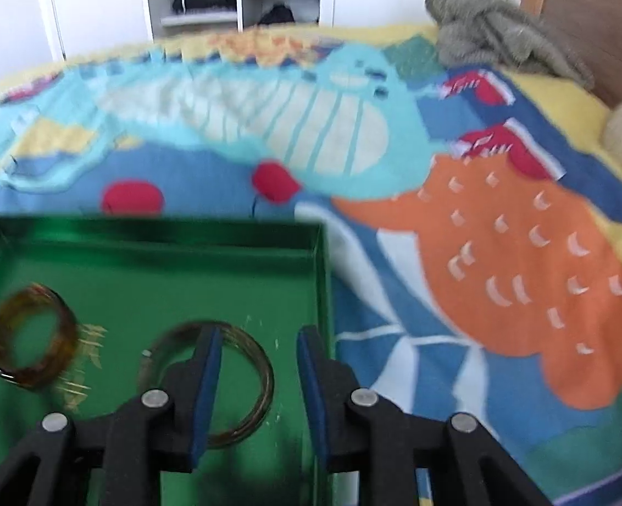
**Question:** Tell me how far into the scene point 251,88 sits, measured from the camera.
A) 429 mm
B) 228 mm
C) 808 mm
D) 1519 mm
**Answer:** A

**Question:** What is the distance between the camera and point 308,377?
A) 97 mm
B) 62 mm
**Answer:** A

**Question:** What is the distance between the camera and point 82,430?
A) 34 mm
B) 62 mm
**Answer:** B

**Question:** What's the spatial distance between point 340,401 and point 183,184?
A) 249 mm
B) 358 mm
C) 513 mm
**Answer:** A

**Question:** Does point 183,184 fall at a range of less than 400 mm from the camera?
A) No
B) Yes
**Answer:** B

